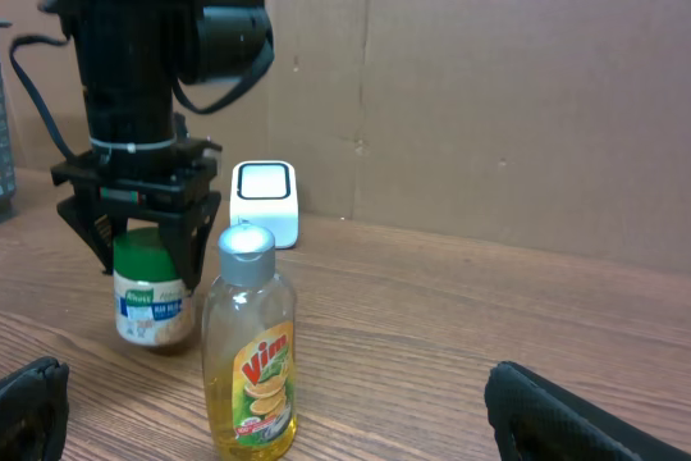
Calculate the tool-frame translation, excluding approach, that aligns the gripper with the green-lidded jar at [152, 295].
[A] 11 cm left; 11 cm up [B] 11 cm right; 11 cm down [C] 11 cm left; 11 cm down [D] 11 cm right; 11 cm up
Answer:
[C] 11 cm left; 11 cm down
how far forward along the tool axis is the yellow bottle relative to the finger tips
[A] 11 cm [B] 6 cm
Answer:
[A] 11 cm
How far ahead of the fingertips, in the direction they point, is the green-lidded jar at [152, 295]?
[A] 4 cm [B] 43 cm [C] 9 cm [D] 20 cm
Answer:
[D] 20 cm
